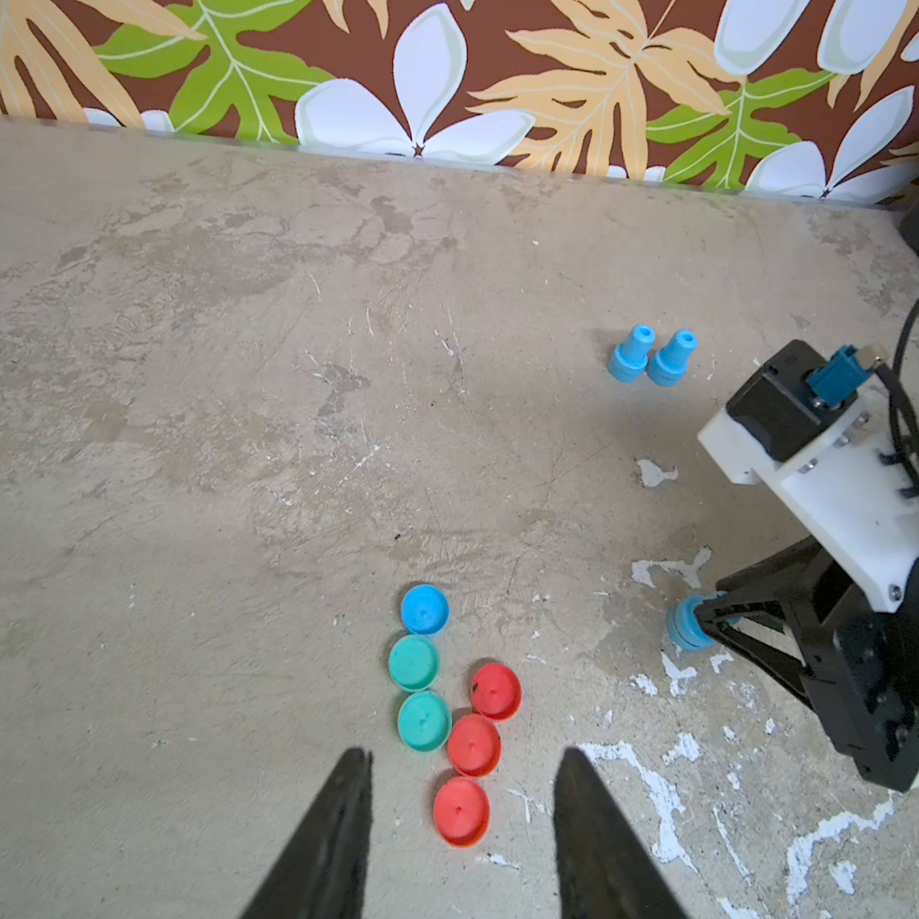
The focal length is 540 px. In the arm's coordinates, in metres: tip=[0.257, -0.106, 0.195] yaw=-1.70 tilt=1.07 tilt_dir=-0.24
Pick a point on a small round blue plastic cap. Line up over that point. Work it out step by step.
Small round blue plastic cap: pixel (422, 608)
Where the gripper would land: (387, 829)
Error right in the picture ≈ 0.011 m
Error up in the picture ≈ 0.095 m
Picture right, in the arm's axes = (cos(yaw), sin(yaw)) = (cos(-1.70), sin(-1.70)) = (-0.129, -0.992)
Picture up, in the arm's axes = (-sin(yaw), cos(yaw)) = (0.992, -0.129)
Move = error right × picture right + error up × picture up = 0.011 × (-0.129, -0.992) + 0.095 × (0.992, -0.129) = (0.093, -0.023) m
Target = tip + move = (0.257, -0.106) + (0.093, -0.023) = (0.350, -0.129) m
Distance to move = √(0.093² + (-0.023)²) = 0.096 m
Lined up already (within 0.02 m)? 0.096 ≥ 0.02, so no
